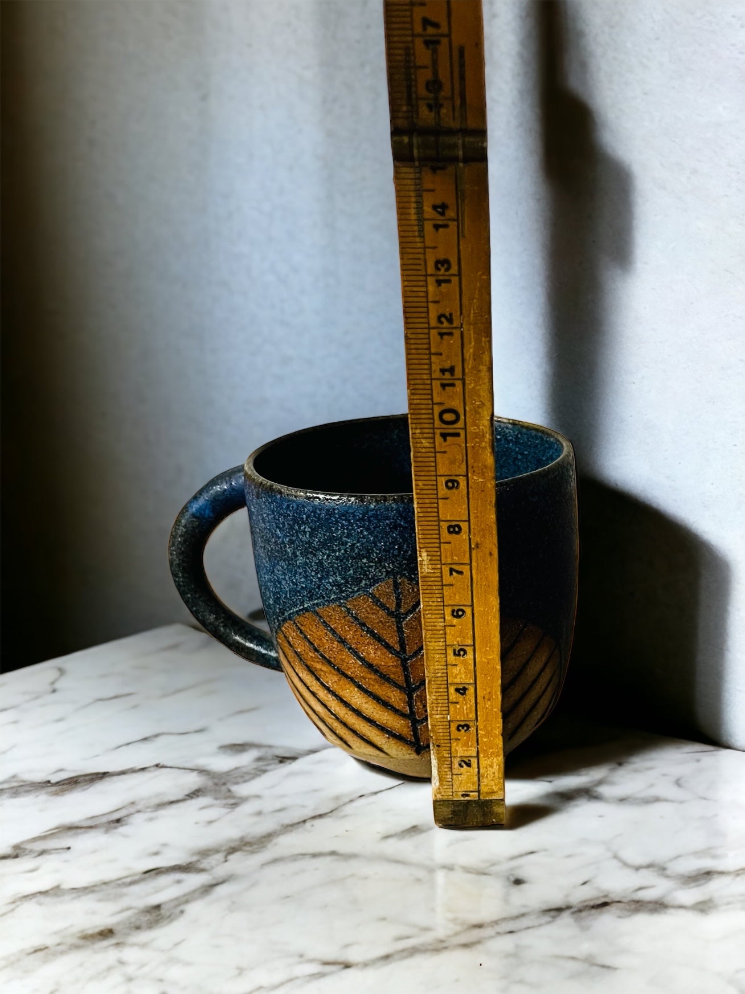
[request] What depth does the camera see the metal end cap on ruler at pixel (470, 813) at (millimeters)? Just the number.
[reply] 415
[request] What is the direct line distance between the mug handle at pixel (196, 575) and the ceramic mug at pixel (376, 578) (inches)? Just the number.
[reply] 2.8
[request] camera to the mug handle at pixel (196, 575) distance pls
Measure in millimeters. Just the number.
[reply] 454
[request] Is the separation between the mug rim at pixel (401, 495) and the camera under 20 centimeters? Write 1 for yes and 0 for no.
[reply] 0
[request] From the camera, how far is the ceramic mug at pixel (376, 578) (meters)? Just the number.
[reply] 0.405
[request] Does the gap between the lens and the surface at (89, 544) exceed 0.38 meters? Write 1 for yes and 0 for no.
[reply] 1
